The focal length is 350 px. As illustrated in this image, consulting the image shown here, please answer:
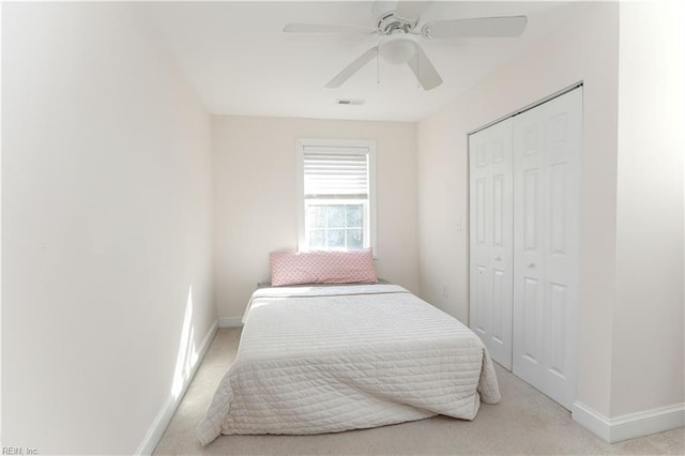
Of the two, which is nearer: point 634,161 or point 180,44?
point 634,161

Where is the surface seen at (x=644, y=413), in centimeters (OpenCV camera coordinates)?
(161, 99, 189)

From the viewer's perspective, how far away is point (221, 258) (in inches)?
152

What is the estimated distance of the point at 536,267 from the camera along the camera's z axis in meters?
2.38

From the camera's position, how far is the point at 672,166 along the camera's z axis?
1873 mm

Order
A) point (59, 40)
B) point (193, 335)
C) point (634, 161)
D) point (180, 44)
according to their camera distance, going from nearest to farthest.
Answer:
point (59, 40)
point (634, 161)
point (180, 44)
point (193, 335)

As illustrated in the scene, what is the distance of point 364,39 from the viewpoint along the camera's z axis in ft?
7.23

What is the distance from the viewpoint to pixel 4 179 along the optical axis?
91cm

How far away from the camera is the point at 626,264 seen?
5.97 feet

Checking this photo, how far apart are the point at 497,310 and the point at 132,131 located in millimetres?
2764

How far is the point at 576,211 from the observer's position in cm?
204

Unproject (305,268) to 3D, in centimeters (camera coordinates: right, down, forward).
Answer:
(-38, 42, 367)

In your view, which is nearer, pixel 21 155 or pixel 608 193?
pixel 21 155

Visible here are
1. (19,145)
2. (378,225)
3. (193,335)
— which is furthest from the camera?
(378,225)

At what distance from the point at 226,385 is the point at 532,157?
2360mm

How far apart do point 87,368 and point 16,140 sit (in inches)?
31.6

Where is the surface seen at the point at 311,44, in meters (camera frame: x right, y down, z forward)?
(-0.20, -1.17, 2.26)

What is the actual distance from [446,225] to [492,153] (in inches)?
37.2

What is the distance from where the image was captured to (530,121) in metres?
2.41

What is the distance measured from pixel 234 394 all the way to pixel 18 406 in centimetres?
106

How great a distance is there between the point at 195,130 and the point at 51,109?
203 centimetres

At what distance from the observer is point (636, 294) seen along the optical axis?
1841 millimetres
